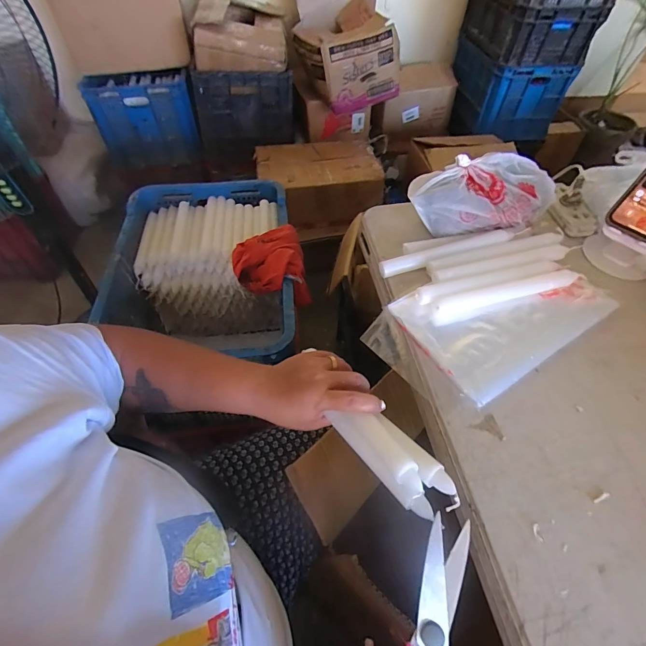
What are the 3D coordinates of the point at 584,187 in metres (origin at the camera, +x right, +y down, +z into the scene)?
(0.421, -0.218, 0.585)

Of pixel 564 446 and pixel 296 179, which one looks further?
pixel 296 179

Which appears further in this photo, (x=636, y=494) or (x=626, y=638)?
(x=636, y=494)

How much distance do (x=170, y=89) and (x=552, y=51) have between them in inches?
61.48

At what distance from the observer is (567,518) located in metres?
0.32

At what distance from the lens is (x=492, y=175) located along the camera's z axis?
1.710ft

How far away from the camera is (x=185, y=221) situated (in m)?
0.94

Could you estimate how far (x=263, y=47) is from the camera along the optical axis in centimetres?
134.9

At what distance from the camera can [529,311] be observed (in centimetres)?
45.2

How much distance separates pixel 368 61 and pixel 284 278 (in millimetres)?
1101

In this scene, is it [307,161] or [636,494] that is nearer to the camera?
[636,494]

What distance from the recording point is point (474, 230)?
52.9 cm

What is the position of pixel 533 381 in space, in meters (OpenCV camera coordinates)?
(0.231, 0.064, 0.397)

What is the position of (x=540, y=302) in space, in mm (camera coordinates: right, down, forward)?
(277, -26, 463)

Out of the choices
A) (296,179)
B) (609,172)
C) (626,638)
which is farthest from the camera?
(296,179)

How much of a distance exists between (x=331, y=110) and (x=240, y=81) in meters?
0.37

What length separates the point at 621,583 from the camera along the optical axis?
0.955 feet

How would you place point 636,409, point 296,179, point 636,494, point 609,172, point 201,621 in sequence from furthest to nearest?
point 296,179 > point 609,172 > point 636,409 > point 636,494 > point 201,621

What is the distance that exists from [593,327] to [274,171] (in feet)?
3.70

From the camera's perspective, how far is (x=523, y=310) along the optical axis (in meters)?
0.45

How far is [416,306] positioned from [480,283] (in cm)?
8.6

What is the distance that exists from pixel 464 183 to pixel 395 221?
0.11 meters

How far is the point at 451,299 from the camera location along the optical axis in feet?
1.47
